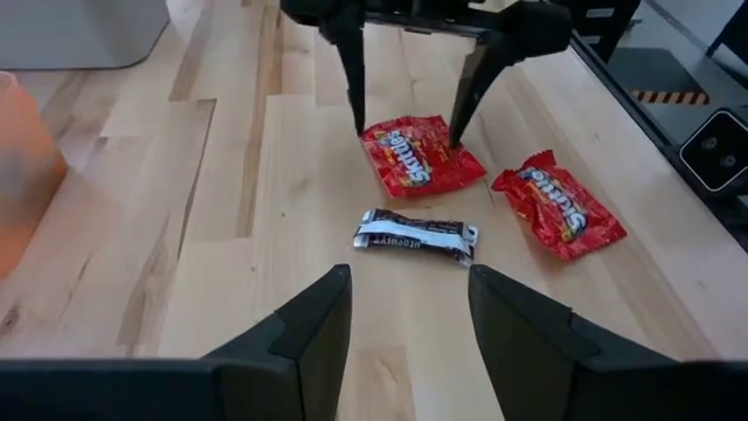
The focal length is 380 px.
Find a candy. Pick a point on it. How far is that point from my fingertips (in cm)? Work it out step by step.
Where the fingertips would meet: pixel (412, 280), depth ≈ 11.0 cm
Candy: pixel (575, 226), depth ≈ 24.1 cm
Forward = object depth − fingertip depth = 24.1 − 11.0 = 13.1 cm
Right of the fingertips ≈ 11.7 cm
Down from the fingertips ≈ -1.1 cm
Straight-line distance = √(forward² + right² + down²) = √(13.1² + 11.7² + (-1.1)²) = 17.6 cm
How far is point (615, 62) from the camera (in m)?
1.830
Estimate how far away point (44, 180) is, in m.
0.253
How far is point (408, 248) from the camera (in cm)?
23.9
